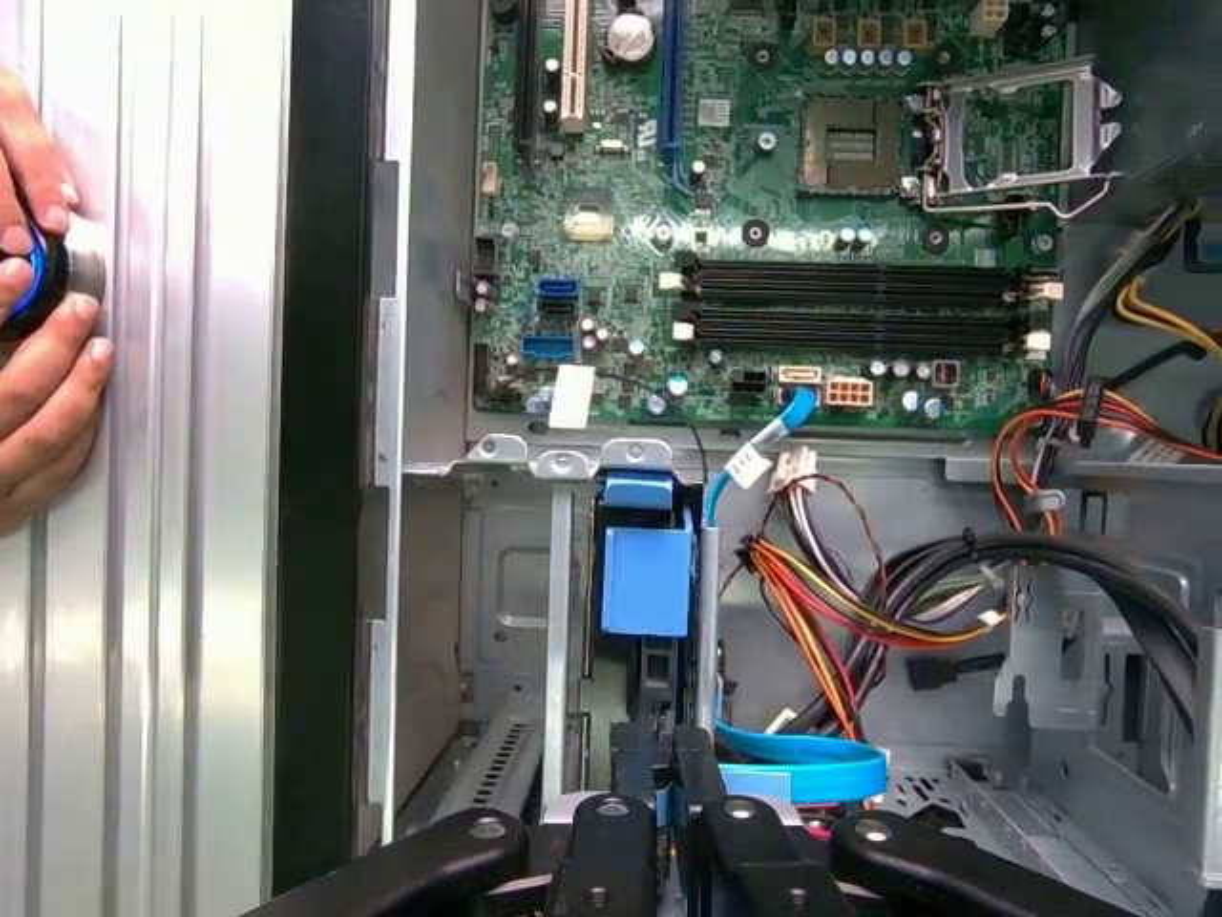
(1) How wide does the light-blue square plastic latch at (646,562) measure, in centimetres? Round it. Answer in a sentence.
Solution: Side to side, the width of the light-blue square plastic latch at (646,562) is about 2 cm.
